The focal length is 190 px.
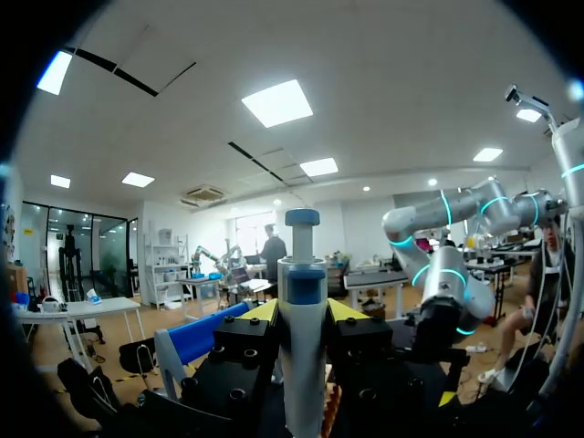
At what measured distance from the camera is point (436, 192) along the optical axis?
488.2cm

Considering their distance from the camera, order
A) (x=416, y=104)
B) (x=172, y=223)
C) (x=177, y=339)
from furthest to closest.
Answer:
(x=172, y=223)
(x=416, y=104)
(x=177, y=339)

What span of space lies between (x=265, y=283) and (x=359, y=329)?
263.3 cm

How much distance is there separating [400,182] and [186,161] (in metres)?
4.471

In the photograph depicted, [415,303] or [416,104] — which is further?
[415,303]

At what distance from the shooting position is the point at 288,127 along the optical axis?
219.9 centimetres

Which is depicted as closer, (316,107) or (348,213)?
(316,107)

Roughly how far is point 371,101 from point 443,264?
2.122 m

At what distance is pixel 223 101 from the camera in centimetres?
154.5

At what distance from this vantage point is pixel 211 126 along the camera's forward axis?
6.195 feet

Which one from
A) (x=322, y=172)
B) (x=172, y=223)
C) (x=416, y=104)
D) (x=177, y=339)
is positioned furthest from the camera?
(x=172, y=223)

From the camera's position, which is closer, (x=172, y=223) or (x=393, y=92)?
(x=393, y=92)

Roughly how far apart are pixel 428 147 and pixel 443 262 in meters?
3.358

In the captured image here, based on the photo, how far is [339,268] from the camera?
381.7 centimetres

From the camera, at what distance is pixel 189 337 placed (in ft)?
0.898

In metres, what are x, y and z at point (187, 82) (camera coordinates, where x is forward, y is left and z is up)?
(1.137, 1.031, 1.320)

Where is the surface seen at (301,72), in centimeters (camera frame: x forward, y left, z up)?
(132.8, 0.4, 140.8)

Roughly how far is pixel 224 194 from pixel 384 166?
11.965 feet

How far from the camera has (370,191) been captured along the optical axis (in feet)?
15.743

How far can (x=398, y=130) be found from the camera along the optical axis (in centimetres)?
229.7

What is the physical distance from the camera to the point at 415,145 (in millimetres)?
2656

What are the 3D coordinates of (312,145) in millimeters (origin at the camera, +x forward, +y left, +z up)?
(2715, -158, 1246)

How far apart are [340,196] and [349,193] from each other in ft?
0.975
